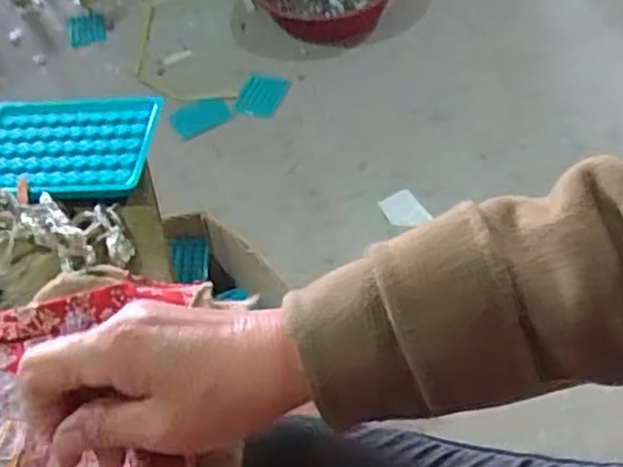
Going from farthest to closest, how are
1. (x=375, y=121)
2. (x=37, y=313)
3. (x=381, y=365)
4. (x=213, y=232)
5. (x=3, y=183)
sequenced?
(x=375, y=121) → (x=213, y=232) → (x=3, y=183) → (x=37, y=313) → (x=381, y=365)

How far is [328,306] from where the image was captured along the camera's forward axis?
0.326m

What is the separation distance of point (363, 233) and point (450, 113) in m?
0.404

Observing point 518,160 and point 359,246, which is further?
point 518,160

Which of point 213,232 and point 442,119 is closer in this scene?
point 213,232

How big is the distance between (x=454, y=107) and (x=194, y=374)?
1.381m

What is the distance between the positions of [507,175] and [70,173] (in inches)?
48.84

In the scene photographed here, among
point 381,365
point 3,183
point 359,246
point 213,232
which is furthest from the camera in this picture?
point 359,246

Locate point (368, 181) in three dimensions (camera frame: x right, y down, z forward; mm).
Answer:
(112, -101, 1459)

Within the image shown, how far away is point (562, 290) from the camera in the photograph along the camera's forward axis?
313 millimetres

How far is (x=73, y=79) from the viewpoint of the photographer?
173.9 centimetres

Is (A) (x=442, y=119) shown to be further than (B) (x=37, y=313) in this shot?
Yes

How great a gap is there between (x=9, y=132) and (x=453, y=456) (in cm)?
37.9

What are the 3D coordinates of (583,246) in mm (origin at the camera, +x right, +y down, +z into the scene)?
(117, 6, 315)

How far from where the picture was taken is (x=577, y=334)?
31.5 centimetres

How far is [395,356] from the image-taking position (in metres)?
0.319

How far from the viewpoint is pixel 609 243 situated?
31.3cm

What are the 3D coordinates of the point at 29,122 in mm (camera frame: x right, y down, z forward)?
(-204, -80, 544)

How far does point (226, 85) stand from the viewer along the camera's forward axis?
5.560 feet

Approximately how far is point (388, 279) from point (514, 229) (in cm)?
6.7

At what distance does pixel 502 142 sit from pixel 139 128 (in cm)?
120.5

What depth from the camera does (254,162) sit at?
1.570 m

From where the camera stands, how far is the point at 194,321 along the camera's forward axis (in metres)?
0.333
